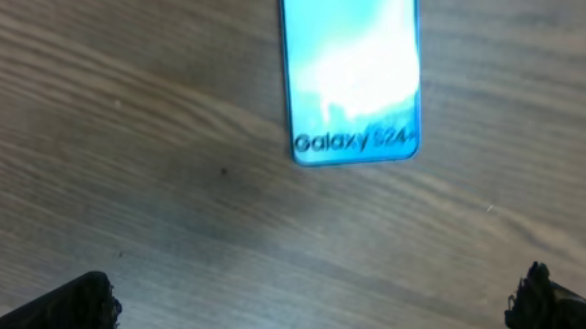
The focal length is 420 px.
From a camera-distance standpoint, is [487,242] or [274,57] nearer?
[274,57]

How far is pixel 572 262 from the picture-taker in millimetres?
274

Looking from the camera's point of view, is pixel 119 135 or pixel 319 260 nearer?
pixel 119 135

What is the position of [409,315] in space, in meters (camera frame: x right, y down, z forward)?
(0.077, 0.099, 0.278)

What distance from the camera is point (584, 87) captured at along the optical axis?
9.80 inches

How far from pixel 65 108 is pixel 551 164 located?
0.293 metres

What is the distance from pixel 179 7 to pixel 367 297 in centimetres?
20.8

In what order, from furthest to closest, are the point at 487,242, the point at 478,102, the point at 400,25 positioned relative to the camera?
the point at 487,242
the point at 478,102
the point at 400,25

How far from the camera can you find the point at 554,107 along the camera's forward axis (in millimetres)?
251

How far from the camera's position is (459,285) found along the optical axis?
0.275 metres

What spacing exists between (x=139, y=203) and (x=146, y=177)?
16 millimetres

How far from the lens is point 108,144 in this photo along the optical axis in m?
0.247

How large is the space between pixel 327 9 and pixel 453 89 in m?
0.089

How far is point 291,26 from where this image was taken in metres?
0.228

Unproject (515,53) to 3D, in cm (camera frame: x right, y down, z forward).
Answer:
(13.4, -6.7, 24.3)

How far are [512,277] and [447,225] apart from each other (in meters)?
0.061

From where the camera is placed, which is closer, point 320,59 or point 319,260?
point 320,59

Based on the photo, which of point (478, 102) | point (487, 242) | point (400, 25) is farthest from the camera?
point (487, 242)

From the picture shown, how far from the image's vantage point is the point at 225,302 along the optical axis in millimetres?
271

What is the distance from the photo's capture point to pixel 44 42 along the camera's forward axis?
23.4cm

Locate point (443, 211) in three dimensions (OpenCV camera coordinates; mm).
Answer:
(95, 30, 263)

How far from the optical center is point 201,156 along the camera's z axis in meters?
0.250
